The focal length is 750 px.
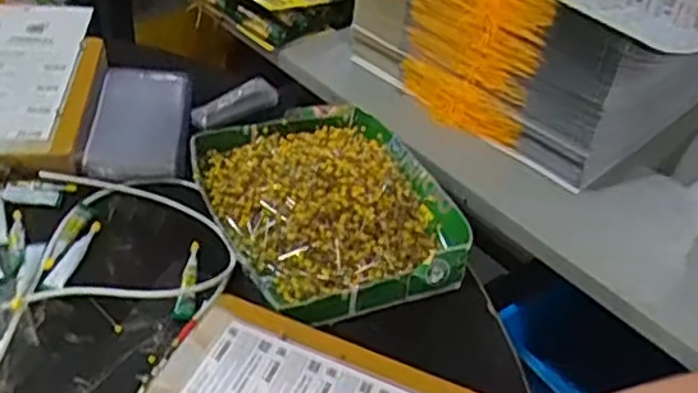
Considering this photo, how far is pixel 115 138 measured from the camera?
0.78 m

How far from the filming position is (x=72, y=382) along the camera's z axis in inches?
22.36

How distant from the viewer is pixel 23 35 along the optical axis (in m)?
0.86

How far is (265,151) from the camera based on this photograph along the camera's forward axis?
2.448 ft

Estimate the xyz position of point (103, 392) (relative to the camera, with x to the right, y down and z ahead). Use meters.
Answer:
(-0.186, 0.149, 0.563)

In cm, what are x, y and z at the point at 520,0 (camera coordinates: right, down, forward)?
(16.9, -19.3, 75.0)

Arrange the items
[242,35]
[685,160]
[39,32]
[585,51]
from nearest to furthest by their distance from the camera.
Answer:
[585,51], [39,32], [242,35], [685,160]

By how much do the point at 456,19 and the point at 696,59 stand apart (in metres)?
0.37

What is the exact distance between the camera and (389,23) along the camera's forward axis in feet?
2.87

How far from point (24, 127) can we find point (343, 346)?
15.57 inches

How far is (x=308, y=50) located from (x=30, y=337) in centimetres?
54.8

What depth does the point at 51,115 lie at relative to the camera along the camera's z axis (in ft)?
2.44

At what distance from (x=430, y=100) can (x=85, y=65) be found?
38.4 cm

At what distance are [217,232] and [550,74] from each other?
1.214 ft

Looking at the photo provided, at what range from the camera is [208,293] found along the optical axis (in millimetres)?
638

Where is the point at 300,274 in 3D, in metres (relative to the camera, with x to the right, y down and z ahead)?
(-0.043, 0.068, 0.657)

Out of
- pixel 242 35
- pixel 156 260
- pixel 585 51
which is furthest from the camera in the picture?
pixel 242 35

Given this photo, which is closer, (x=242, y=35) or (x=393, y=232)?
(x=393, y=232)

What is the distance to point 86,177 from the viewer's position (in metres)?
0.73

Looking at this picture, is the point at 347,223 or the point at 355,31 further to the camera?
the point at 355,31

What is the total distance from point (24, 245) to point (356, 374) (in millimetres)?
321

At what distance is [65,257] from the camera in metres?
0.65

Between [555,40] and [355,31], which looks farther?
[355,31]
